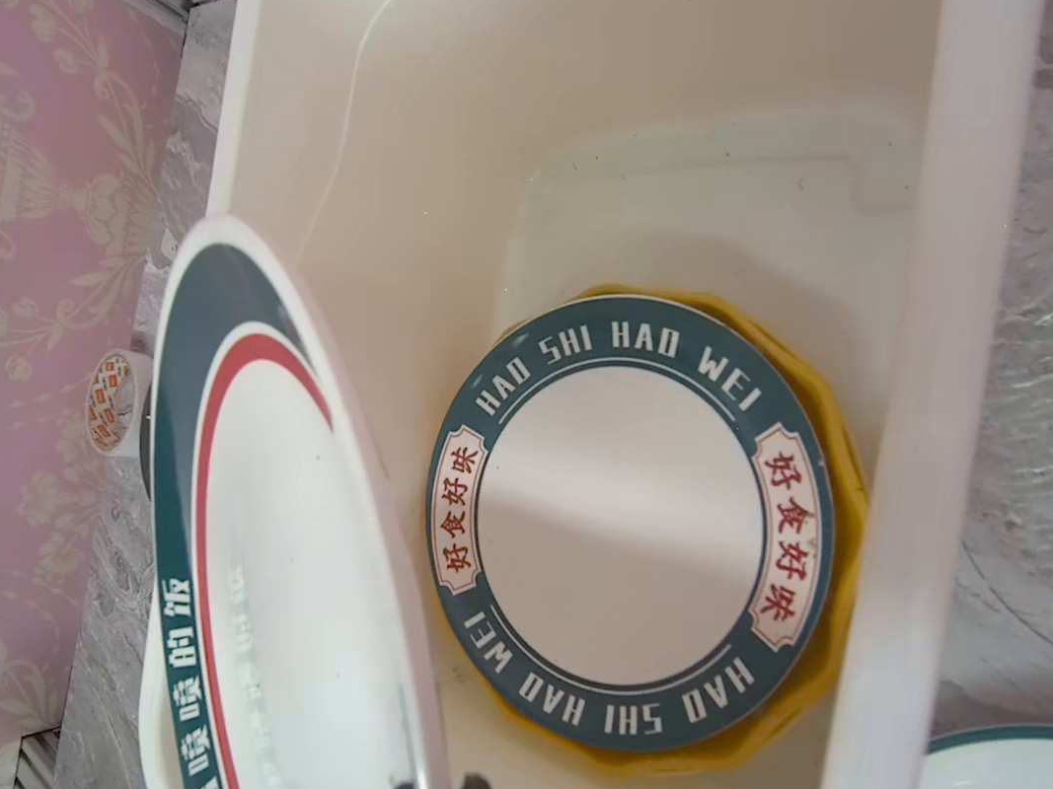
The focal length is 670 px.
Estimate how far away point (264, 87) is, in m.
0.24
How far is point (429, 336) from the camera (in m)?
0.33
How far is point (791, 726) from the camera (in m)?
0.25
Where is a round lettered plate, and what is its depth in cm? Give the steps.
Pixel: (631, 488)
Endpoints: (426, 523), (833, 523)
Apparent size = 833 − 426 = 407 px
Actual size ≈ 17.6 cm
Depth = focal length × actual size / apparent size = 670 × 17.6 / 407 = 29.0 cm
